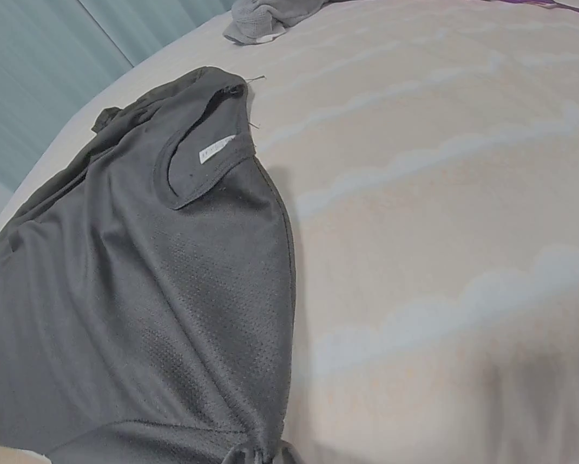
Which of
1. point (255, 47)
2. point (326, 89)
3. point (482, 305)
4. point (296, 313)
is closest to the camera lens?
point (482, 305)

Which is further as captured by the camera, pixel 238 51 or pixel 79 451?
pixel 238 51

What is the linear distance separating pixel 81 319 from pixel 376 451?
17.8 cm

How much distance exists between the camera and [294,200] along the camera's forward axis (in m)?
0.146

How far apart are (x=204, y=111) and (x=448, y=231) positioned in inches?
9.49

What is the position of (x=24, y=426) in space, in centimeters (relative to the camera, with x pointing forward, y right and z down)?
(11.0, -18.4, 12.4)

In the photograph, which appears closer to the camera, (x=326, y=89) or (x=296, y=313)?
(x=296, y=313)

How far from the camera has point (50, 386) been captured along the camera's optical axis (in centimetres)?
12.2

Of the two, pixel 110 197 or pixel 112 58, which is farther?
pixel 112 58

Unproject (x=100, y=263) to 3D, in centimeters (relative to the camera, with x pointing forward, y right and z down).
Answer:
(16.2, -12.5, 1.6)

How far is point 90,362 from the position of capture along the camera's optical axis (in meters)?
0.123

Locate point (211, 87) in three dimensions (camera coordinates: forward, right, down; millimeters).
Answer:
(281, -77, -155)

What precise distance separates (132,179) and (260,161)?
12.2cm

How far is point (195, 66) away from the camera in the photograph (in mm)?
449

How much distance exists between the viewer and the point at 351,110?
0.603 ft

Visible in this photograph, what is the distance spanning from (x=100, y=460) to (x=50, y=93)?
2.151 m

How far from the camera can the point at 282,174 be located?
0.164 m

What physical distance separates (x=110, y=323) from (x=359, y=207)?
0.142 m

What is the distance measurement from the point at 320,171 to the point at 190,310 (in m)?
0.098

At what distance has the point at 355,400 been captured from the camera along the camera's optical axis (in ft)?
0.261

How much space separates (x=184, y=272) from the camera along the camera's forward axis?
0.130 m

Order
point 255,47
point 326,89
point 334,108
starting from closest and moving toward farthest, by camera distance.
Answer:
point 334,108
point 326,89
point 255,47

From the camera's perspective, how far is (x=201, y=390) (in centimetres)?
9.5
